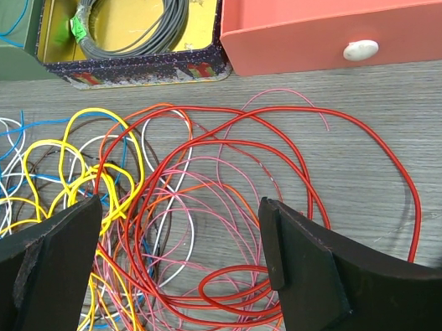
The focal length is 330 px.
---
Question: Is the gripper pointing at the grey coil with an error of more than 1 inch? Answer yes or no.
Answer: no

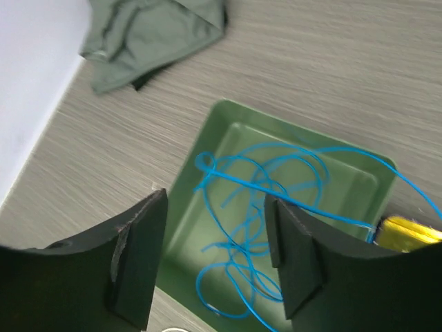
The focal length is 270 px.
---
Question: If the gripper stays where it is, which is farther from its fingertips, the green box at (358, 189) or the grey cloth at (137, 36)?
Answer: the grey cloth

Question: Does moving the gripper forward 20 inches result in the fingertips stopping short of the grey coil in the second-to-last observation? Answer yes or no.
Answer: no

